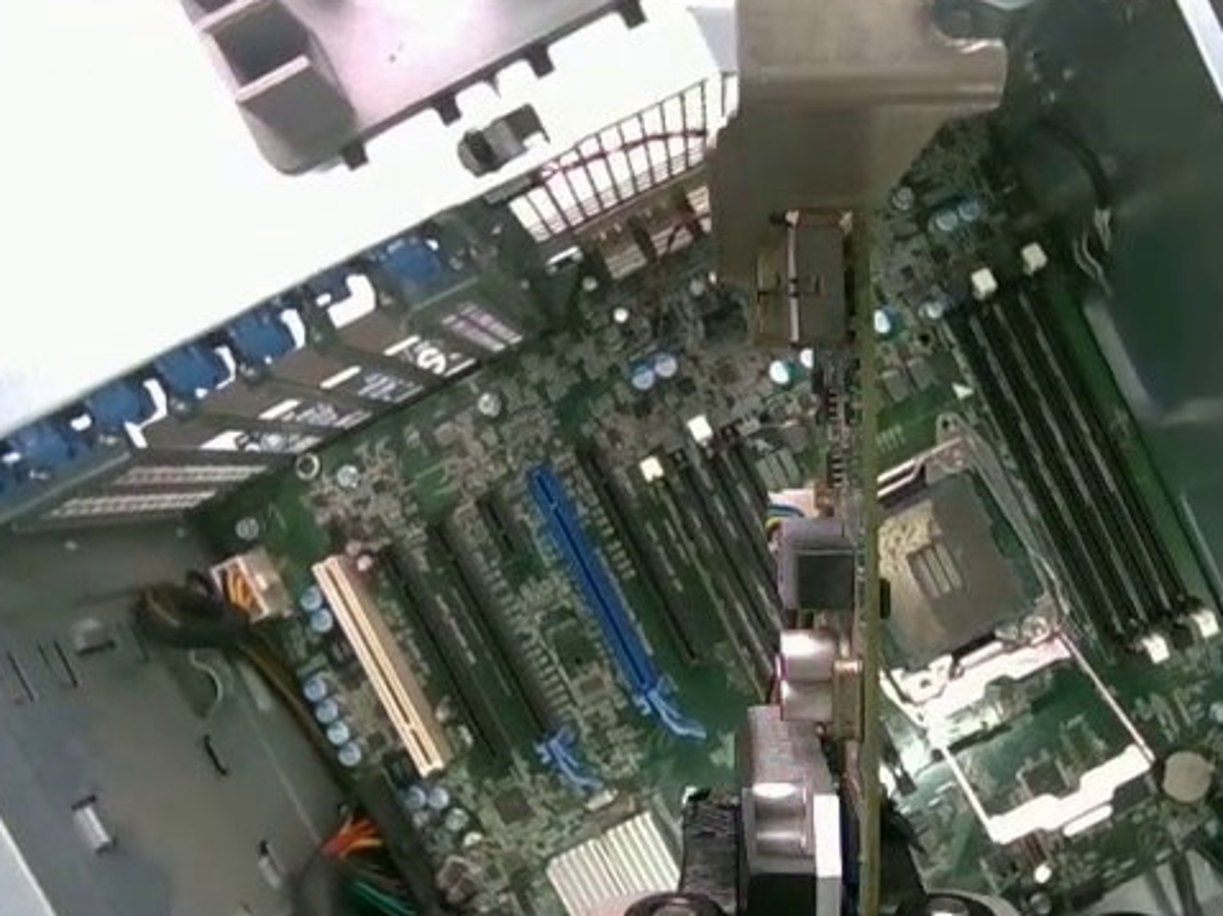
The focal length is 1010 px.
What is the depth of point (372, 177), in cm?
21.8
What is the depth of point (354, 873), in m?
0.336
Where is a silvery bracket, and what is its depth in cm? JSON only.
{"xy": [853, 85], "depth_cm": 9.8}
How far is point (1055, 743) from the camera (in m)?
0.381
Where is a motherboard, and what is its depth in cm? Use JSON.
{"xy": [518, 594], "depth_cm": 37.4}
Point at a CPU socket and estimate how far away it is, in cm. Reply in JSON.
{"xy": [981, 582], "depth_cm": 37.6}
